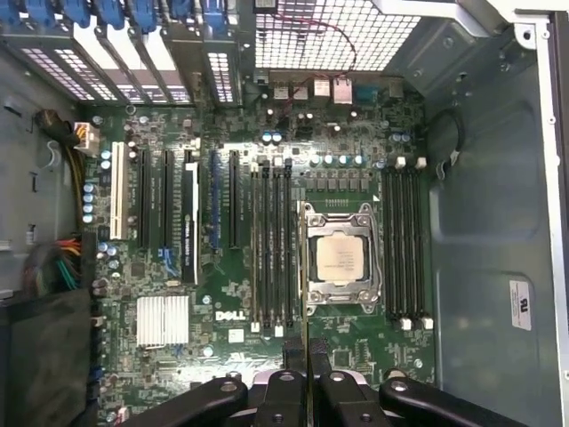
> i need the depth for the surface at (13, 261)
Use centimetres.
Approximately 23.4 cm.
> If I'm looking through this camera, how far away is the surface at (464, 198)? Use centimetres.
Its depth is about 29.1 cm.
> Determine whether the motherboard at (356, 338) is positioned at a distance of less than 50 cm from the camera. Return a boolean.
true
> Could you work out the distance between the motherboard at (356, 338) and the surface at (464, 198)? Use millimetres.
I get 156 mm.
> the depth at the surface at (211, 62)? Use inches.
Depth: 9.8 in.
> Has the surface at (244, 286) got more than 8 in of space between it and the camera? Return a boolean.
true
